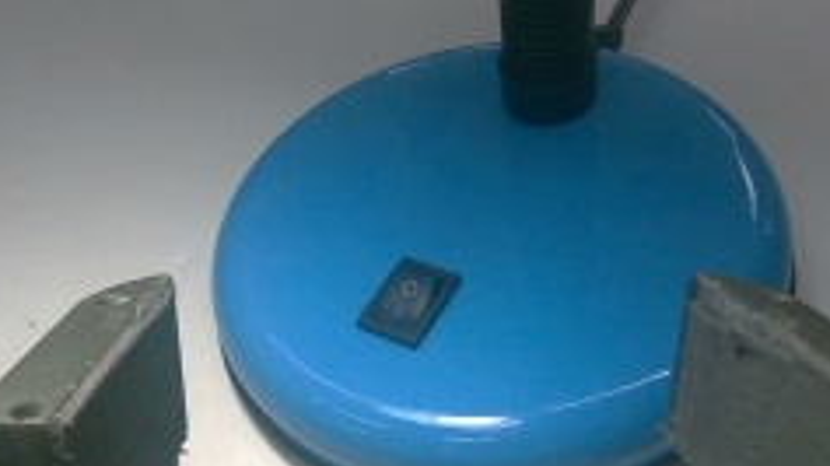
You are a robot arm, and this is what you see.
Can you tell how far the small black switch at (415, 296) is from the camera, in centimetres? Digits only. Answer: 16.4
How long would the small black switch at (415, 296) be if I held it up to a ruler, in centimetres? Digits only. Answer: 1.9
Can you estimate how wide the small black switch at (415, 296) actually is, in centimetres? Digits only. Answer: 1.3
